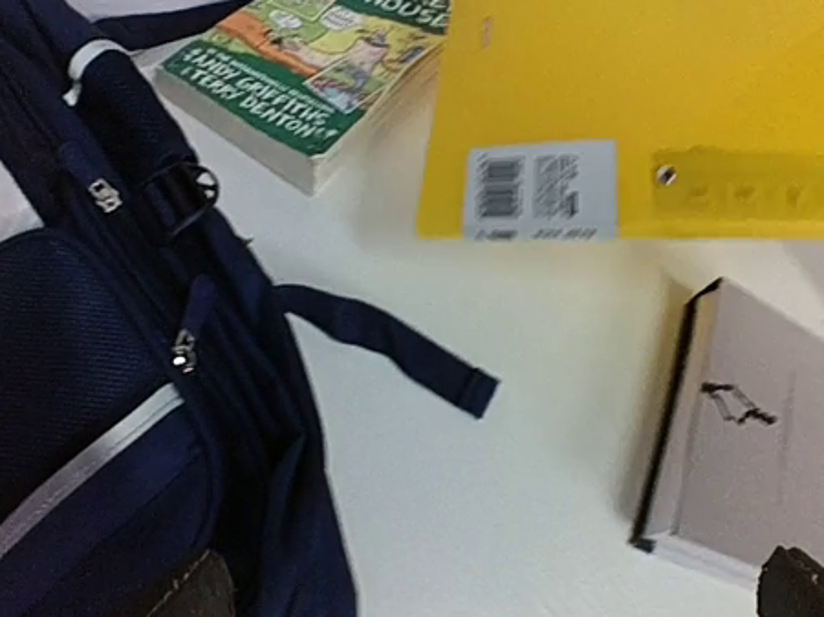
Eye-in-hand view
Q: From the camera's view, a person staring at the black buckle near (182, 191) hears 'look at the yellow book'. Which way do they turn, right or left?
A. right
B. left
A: A
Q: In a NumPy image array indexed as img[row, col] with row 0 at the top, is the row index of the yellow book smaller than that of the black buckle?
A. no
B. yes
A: B
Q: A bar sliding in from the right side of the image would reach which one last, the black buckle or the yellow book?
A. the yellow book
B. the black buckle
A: B
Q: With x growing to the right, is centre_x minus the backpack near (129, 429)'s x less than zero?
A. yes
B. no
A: B
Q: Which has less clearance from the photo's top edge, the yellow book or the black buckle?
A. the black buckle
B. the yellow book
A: B
